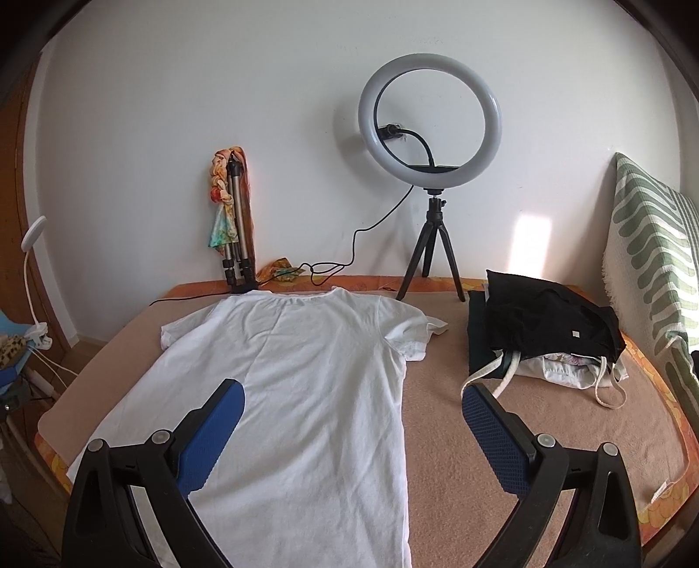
Let me know the depth of the point at column 361, row 314.
(A) 46.4 cm
(B) 27.5 cm
A
Depth reading at the point at column 183, row 143?
(A) 48.9 cm
(B) 88.9 cm
(C) 26.9 cm
A
Estimate the camera's range to the point at column 496, row 232.
(A) 54.6 cm
(B) 30.9 cm
A
Is the camera more than 100 cm away from the point at column 513, row 207?
(A) Yes
(B) No
B
Which is at less depth: the point at column 131, row 282 or the point at column 430, row 509?
(A) the point at column 430, row 509
(B) the point at column 131, row 282
A
What's the range from the camera to the point at column 506, row 445?
(A) 6.8 cm
(B) 4.3 cm
A
how far is it the point at column 183, row 143 to the point at column 506, row 445
(A) 18.0 cm
(B) 77.6 cm
(C) 161.3 cm
(D) 37.3 cm
B
